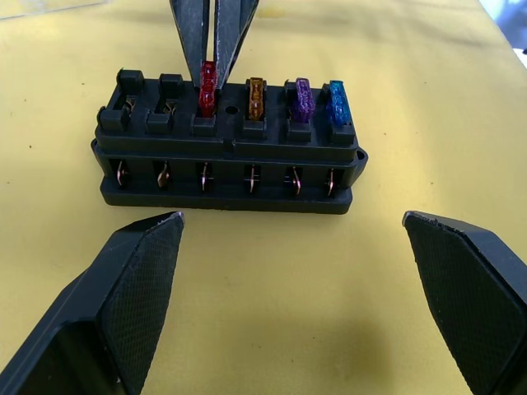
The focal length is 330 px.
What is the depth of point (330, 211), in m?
0.126
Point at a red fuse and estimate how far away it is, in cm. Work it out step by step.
Position in the image: (207, 90)
Endpoints: (206, 116), (208, 61)
Size in the image = √((208 − 206)² + (116 − 61)²) = 55 px
True size ≈ 1.9 cm
Distance = focal length × true size / size in the image = 330 × 1.9 / 55 = 11.4 cm
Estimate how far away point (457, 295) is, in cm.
7.3
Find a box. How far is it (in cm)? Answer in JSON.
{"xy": [228, 156], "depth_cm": 11.4}
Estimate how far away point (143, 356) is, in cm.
7.0
